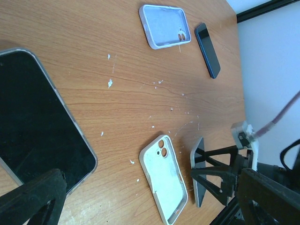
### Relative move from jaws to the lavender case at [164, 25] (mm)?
Right: 26 mm, up: 78 mm, forward: 330 mm.

